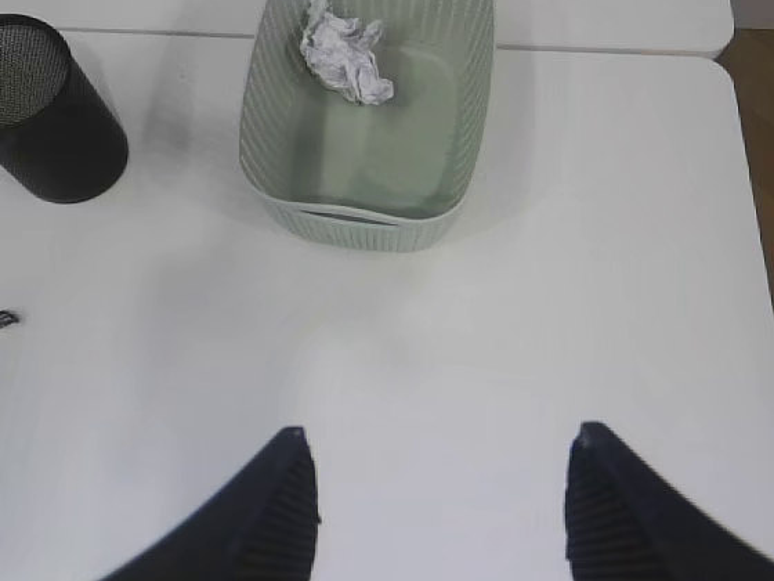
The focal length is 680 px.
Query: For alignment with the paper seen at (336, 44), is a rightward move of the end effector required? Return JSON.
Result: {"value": false}
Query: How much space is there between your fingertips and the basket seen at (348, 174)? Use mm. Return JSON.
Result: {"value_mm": 423}
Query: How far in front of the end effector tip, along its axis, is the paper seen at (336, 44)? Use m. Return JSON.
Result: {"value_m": 0.423}
